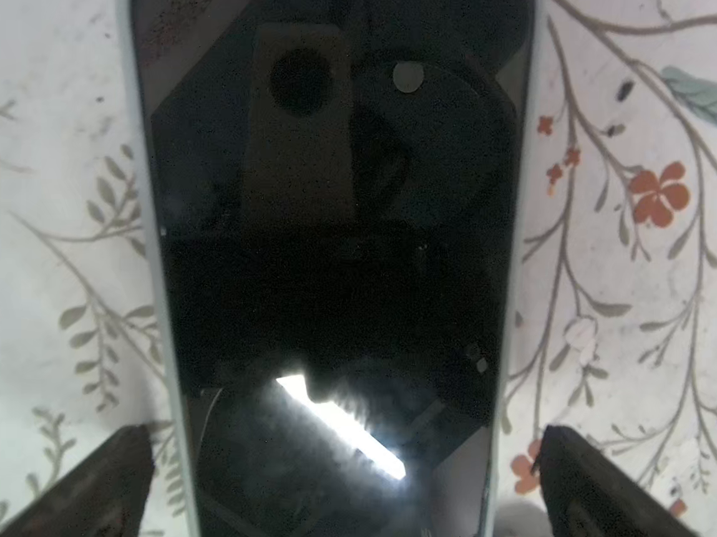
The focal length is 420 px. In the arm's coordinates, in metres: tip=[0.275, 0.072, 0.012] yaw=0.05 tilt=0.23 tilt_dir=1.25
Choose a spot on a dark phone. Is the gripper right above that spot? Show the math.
Dark phone: pixel (332, 56)
Spot straight below the gripper: (339, 434)
Gap right in the image ≈ -0.001 m
Gap up in the image ≈ 0.079 m
Image right, in the arm's axes = (cos(yaw), sin(yaw)) = (cos(0.05), sin(0.05)) = (0.999, 0.050)
Image up, in the arm's axes = (-sin(yaw), cos(yaw)) = (-0.050, 0.999)
Move = gap right * image right + gap up * image up = -0.001 * (0.999, 0.050) + 0.079 * (-0.050, 0.999) = (-0.005, 0.079) m
New position = tip + move = (0.275, 0.072) + (-0.005, 0.079) = (0.270, 0.151) m
Distance to move = sqrt((-0.005)^2 + 0.079^2) = 0.079 m
Lined up (within 0.02 m)? 0.079 >= 0.02, so no
